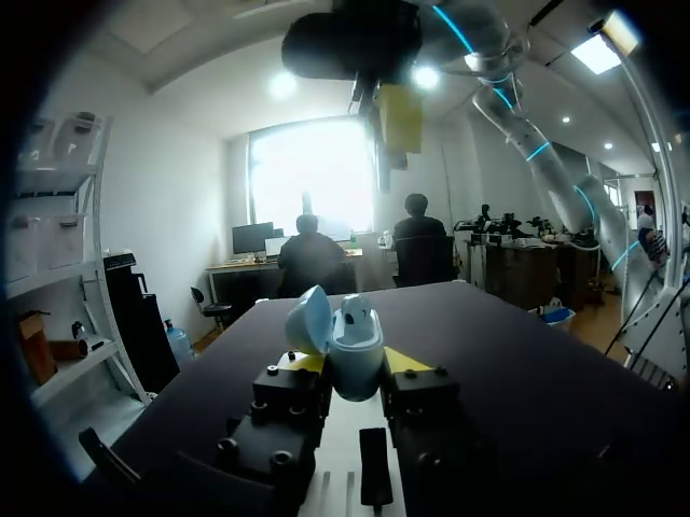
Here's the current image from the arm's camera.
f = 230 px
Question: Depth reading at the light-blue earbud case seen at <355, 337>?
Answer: Roughly 0.10 m.

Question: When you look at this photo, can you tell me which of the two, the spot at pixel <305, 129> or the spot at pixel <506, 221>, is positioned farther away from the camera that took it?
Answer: The spot at pixel <305, 129>, it's more distant.

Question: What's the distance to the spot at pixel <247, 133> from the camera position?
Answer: 2.60 m.

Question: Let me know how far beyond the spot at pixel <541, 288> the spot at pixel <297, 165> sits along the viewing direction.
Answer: Around 1.46 m deeper.

